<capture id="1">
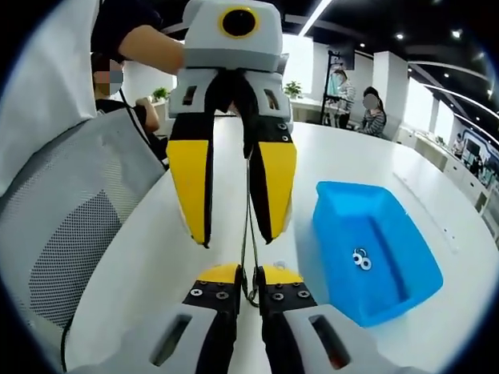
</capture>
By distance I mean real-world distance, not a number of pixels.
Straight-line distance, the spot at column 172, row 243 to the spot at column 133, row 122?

0.238 meters

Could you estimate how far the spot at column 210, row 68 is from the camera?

0.109 meters

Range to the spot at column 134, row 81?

3.020 meters

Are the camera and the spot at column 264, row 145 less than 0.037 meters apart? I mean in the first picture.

No

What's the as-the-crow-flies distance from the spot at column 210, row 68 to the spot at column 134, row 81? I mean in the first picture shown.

4.952 meters

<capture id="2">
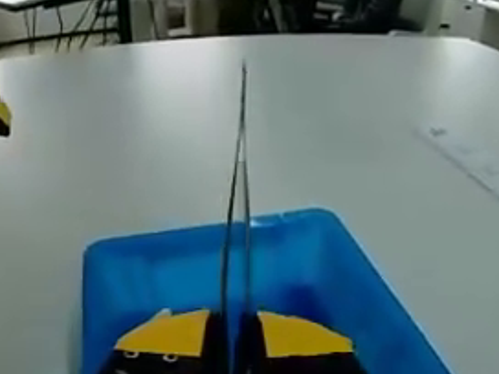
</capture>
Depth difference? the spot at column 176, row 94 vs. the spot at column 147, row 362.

0.385 meters

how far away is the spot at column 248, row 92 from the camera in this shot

0.475 meters

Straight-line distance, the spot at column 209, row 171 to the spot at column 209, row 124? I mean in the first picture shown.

0.027 meters

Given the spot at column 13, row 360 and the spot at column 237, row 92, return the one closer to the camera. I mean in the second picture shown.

The spot at column 13, row 360

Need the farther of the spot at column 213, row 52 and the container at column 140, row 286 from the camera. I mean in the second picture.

The spot at column 213, row 52

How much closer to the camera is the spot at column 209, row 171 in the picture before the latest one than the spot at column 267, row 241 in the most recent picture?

0.119 meters

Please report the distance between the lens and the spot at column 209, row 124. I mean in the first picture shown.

0.082 meters

